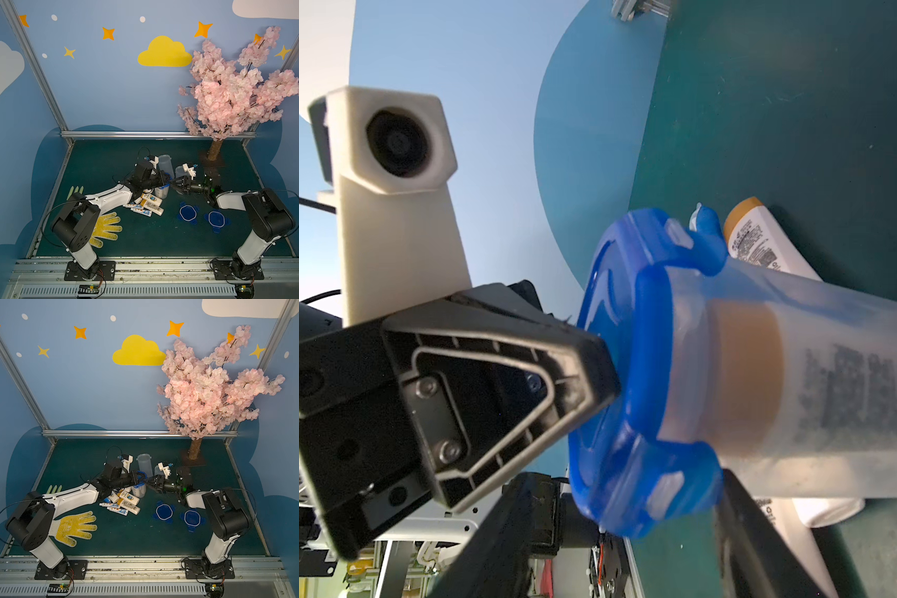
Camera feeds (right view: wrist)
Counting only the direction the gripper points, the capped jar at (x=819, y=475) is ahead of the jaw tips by 1.1 cm.
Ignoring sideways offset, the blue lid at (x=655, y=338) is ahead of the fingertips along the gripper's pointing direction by 0.6 cm.
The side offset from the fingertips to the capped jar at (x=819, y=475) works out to 6.1 cm right.
